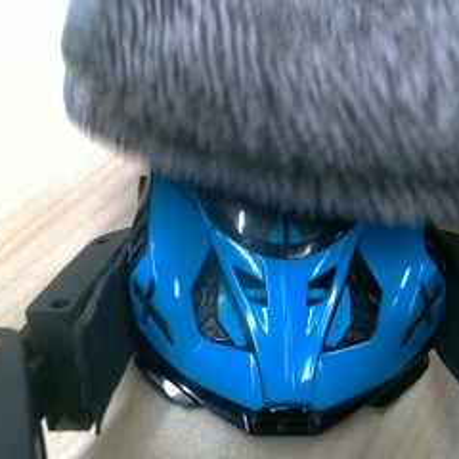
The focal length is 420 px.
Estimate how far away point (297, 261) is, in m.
0.078
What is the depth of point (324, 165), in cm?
7.1
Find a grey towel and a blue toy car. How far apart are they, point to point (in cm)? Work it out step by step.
Grey towel: pixel (389, 109), depth ≈ 6.5 cm
Blue toy car: pixel (287, 301), depth ≈ 7.5 cm
Gap in the image plane ≈ 3.5 cm
Depth gap = 7.5 − 6.5 = 1.0 cm
Distance = √(gap in the image plane² + depth gap²) = √(3.5² + 1.0²) = 3.6 cm
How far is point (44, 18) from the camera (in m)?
0.166
